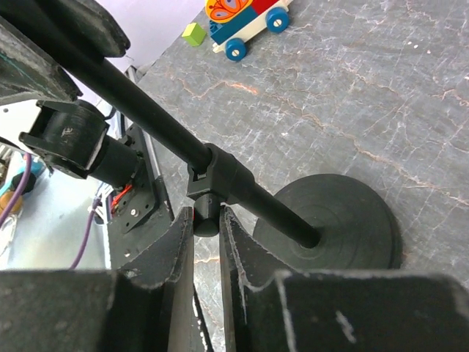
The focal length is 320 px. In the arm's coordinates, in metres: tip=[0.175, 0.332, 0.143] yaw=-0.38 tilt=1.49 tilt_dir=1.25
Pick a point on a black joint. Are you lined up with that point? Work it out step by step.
Black joint: pixel (207, 208)
Spot straight below the gripper: (321, 275)
Offset right in the image ~ 0.005 m (measured parallel to the ground, though from here the point appears left of the landing spot)
Offset up in the image ~ -0.002 m
Image right, in the arm's axes = (cos(yaw), sin(yaw)) = (cos(-0.38), sin(-0.38)) = (0.929, -0.371)
Image up, in the arm's axes = (-sin(yaw), cos(yaw)) = (0.371, 0.929)
Move = offset right * image right + offset up * image up = 0.005 * (0.929, -0.371) + (-0.002) * (0.371, 0.929) = (0.004, -0.004) m
New position = tip + move = (0.175, 0.332) + (0.004, -0.004) = (0.179, 0.328) m
Distance to move = sqrt(0.004**2 + (-0.004)**2) = 0.006 m
Lined up (within 0.02 m)? 0.006 < 0.02, so yes
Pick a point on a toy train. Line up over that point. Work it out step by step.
Toy train: pixel (241, 17)
Spot straight below the gripper: (321, 275)
Offset right in the image ~ -0.021 m
Offset up in the image ~ 0.309 m
Image right, in the arm's axes = (cos(yaw), sin(yaw)) = (cos(-0.38), sin(-0.38)) = (0.929, -0.371)
Image up, in the arm's axes = (-sin(yaw), cos(yaw)) = (0.371, 0.929)
Move = offset right * image right + offset up * image up = -0.021 * (0.929, -0.371) + 0.309 * (0.371, 0.929) = (0.095, 0.295) m
New position = tip + move = (0.175, 0.332) + (0.095, 0.295) = (0.270, 0.627) m
Distance to move = sqrt(0.095**2 + 0.295**2) = 0.310 m
Lined up already (within 0.02 m)? 0.310 >= 0.02, so no
